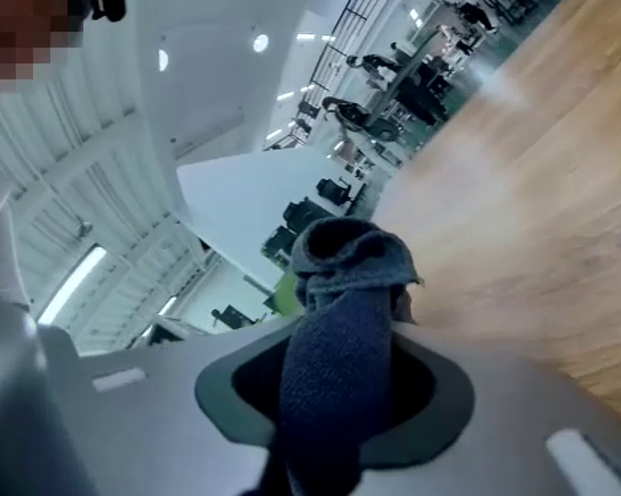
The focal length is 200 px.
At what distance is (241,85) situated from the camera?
18.351ft

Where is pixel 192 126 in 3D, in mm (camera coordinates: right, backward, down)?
(-4052, -5565, -3846)

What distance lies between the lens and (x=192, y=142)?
20.033 feet

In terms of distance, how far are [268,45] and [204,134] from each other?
376.7cm

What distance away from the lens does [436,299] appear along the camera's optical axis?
0.213m

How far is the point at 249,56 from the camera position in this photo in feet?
15.270

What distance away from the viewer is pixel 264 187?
4262 millimetres

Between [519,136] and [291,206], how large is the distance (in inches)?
128.87

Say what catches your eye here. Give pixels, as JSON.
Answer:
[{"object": "cloth", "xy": [338, 335]}]

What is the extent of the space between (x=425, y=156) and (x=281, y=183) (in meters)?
4.333

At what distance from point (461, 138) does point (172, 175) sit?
2.969 metres

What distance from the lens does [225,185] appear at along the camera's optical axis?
3.829m

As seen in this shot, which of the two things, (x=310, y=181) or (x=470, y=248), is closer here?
(x=470, y=248)

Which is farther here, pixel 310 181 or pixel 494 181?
pixel 310 181

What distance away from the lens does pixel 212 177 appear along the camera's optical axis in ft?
12.489

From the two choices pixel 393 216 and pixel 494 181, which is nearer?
pixel 494 181

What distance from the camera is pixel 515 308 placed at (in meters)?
0.112

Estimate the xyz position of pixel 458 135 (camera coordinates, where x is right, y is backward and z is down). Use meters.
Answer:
(0.379, -0.380, -0.286)
